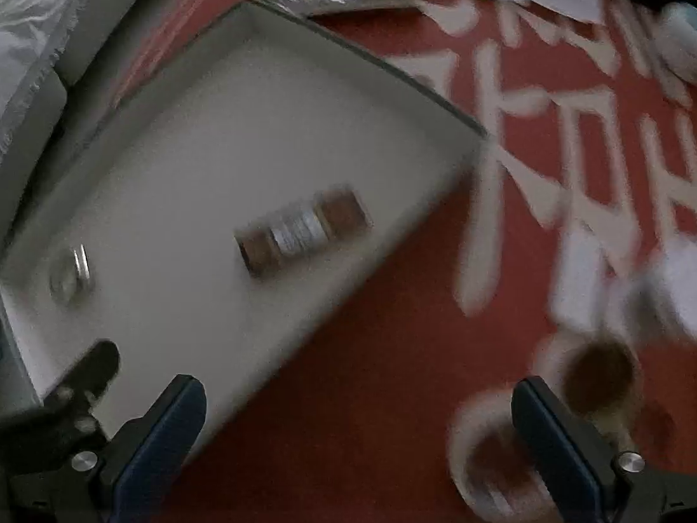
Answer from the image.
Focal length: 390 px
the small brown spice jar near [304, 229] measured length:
7 centimetres
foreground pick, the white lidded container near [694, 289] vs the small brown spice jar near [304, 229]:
the white lidded container
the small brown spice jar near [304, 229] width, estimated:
3 centimetres
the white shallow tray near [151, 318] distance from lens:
20 centimetres
